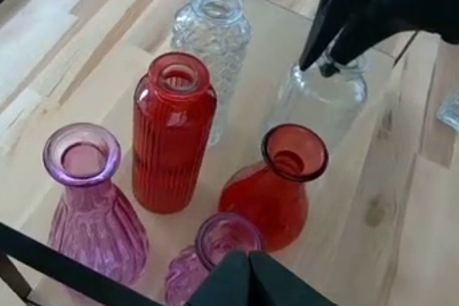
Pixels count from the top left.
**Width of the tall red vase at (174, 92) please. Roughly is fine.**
5 centimetres.

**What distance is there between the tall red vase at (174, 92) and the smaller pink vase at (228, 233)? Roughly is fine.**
8 centimetres.

